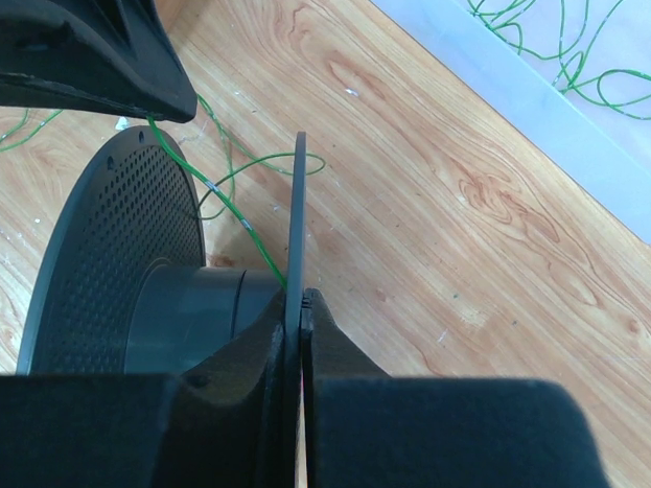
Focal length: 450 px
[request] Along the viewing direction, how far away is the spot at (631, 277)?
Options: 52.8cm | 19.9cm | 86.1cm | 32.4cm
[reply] 32.4cm
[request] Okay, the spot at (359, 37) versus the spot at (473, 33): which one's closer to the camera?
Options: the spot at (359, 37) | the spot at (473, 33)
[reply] the spot at (473, 33)
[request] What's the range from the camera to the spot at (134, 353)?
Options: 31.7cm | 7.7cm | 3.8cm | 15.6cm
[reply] 15.6cm
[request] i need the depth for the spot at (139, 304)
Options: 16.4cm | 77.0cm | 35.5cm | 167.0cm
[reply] 16.4cm
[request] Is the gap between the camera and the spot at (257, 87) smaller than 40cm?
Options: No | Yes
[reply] Yes
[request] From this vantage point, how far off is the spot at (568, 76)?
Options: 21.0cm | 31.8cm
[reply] 31.8cm
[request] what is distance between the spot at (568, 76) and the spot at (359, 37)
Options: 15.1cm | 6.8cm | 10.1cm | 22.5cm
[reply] 15.1cm
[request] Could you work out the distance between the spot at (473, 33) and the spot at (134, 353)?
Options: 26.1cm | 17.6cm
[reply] 26.1cm
